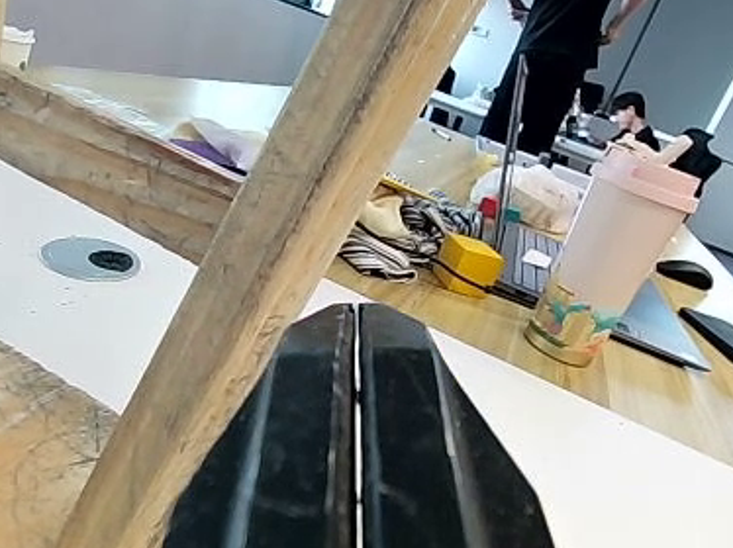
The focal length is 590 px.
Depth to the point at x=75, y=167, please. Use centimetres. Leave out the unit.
15.6
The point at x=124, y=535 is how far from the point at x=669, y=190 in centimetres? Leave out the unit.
44.3
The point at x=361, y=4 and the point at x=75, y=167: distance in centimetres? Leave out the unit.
8.9
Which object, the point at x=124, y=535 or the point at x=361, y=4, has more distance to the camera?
point at x=124, y=535
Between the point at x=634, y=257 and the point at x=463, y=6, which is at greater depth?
point at x=634, y=257
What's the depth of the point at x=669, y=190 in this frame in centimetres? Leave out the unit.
46.0
